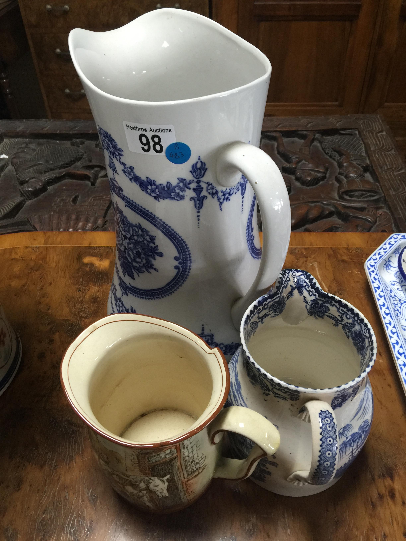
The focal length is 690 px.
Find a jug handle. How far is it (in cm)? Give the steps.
Pixel: (268, 210)
Opposite edges: (239, 327), (250, 145)
Span in the image = sqrt((250 - 239)^2 + (327 - 145)^2) = 182 px
Real span: about 14.7 cm
Distance from the camera = focal length * real span / span in the image = 690 * 14.7 / 182 = 55.7 cm
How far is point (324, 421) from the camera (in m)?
0.52
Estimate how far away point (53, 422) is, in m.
0.67
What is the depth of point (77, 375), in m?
0.55
